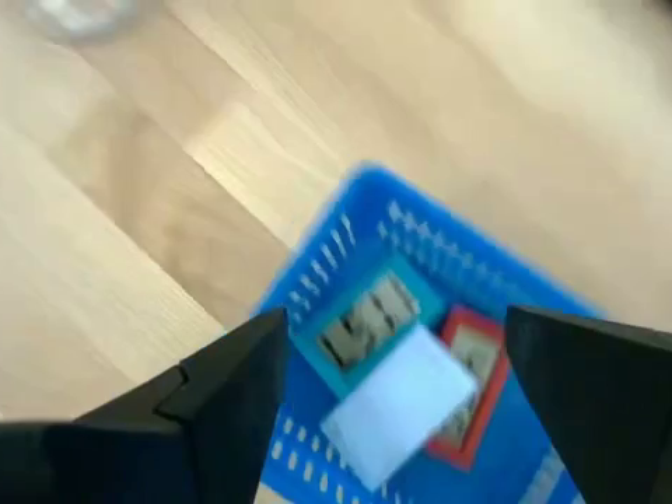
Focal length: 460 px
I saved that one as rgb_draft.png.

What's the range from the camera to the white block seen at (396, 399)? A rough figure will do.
roughly 0.18 meters

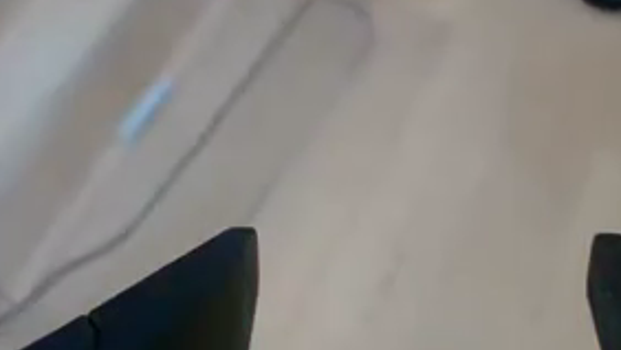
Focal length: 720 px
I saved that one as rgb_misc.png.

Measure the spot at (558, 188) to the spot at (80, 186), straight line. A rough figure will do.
roughly 0.24 meters

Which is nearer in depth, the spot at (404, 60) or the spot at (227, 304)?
the spot at (227, 304)

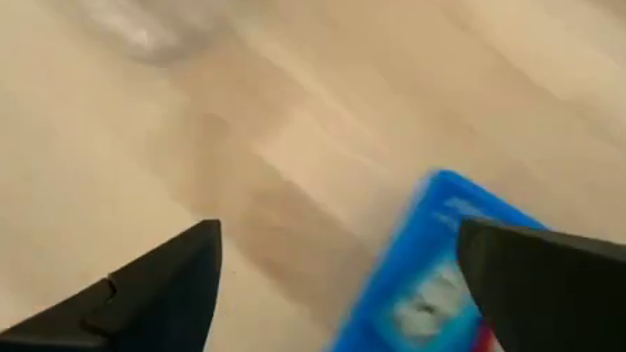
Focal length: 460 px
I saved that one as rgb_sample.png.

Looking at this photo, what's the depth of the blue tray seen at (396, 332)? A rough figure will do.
roughly 0.23 meters

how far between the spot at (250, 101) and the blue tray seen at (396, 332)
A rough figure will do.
roughly 0.15 meters

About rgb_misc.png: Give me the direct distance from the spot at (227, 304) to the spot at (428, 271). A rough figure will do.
roughly 0.24 meters

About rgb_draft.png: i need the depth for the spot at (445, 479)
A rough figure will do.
roughly 0.21 meters

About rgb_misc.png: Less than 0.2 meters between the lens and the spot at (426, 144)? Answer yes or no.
no

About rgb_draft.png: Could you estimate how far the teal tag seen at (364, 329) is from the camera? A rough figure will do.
roughly 0.20 meters

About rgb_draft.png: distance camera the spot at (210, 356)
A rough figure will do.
roughly 0.08 meters

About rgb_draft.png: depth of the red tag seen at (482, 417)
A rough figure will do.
roughly 0.20 meters

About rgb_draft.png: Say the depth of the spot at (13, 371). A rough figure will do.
roughly 0.21 meters

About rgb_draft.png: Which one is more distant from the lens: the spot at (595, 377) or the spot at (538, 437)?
the spot at (538, 437)

